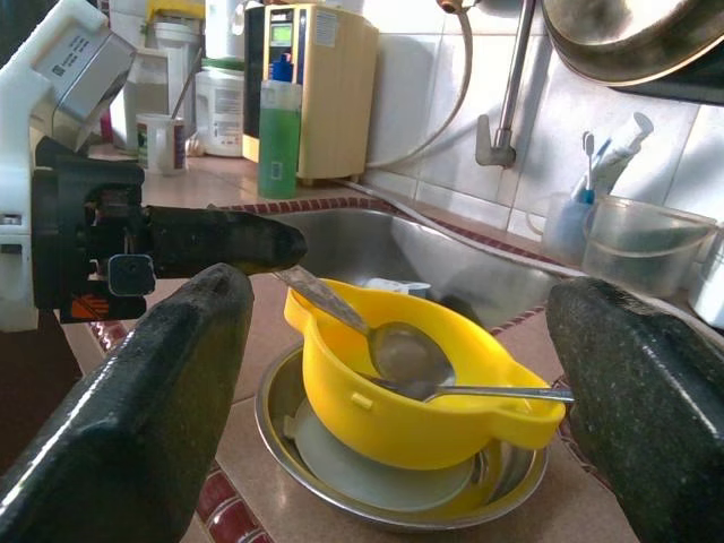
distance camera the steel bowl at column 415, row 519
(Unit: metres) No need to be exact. 0.18 m
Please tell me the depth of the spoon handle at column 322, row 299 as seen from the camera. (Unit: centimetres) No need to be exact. 24 cm
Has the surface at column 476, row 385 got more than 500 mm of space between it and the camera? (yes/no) No
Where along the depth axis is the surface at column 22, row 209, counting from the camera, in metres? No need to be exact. 0.14 m
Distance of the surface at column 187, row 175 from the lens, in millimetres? 782 mm
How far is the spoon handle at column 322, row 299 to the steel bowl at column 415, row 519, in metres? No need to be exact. 0.11 m
